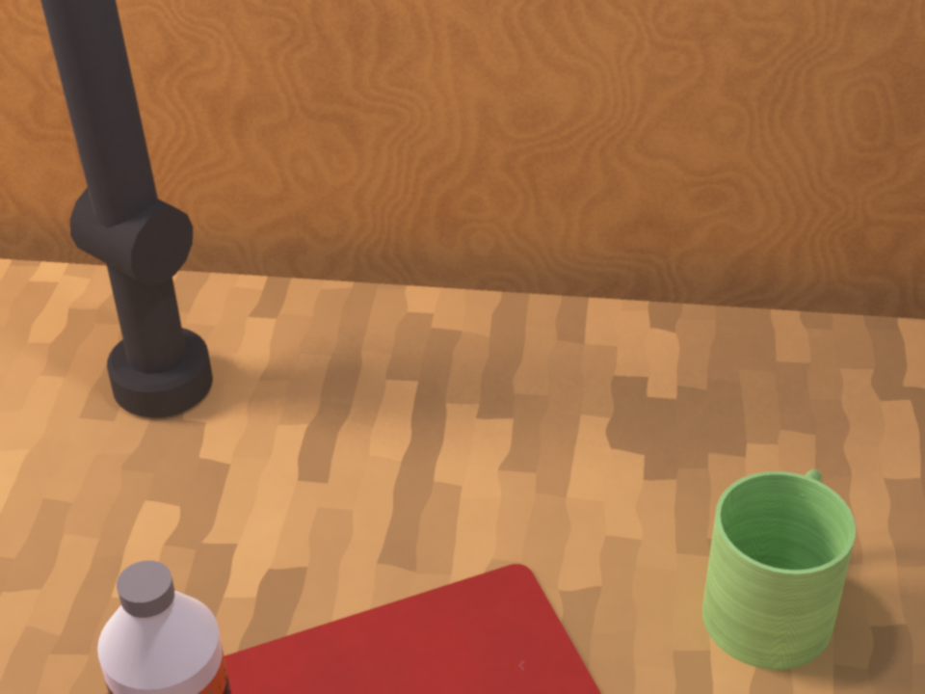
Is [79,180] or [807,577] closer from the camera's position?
[807,577]

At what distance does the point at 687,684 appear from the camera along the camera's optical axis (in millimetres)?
952

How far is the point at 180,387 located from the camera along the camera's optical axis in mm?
1134

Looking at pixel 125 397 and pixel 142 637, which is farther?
pixel 125 397

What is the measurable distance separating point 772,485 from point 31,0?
69.9 cm

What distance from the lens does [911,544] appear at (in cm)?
104.0

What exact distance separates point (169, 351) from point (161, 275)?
8.0 centimetres

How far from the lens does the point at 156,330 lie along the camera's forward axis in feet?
3.649

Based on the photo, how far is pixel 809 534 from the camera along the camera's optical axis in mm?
984

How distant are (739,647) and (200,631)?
0.356 metres

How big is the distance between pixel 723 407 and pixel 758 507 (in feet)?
0.588

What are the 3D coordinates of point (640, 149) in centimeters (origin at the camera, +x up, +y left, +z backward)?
(16.2, -14.6, -120.3)

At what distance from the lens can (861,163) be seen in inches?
46.64

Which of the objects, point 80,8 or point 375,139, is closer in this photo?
point 80,8

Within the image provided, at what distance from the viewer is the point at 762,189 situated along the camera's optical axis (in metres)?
1.213

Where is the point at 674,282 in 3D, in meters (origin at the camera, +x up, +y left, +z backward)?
(0.056, -0.187, -1.287)

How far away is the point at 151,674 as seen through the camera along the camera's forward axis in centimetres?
81.0
